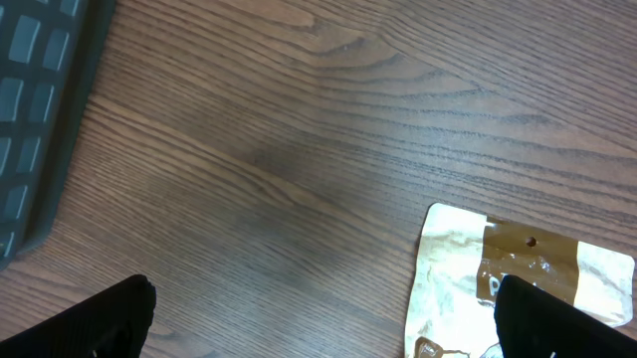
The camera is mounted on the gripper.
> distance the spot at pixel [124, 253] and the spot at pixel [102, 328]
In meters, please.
about 0.236 m
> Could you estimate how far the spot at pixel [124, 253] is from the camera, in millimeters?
about 275 mm
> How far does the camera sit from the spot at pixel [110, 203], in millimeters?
about 271 mm
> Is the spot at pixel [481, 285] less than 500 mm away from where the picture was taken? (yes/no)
yes
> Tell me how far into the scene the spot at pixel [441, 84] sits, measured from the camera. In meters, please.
about 0.239 m
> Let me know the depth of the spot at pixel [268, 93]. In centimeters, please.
about 25.0 cm
